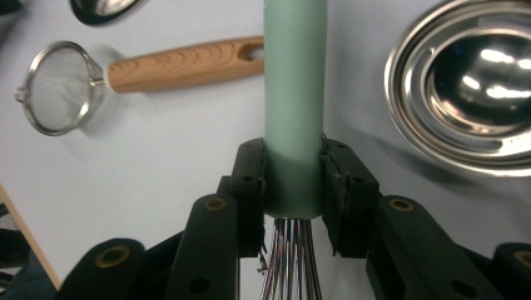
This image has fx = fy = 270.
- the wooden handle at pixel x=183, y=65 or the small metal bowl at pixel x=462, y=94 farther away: the wooden handle
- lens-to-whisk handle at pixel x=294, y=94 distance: 3.5 inches
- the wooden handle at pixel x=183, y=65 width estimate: 0.9 inches
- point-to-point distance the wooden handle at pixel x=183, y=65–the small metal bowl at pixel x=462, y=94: 5.4 inches
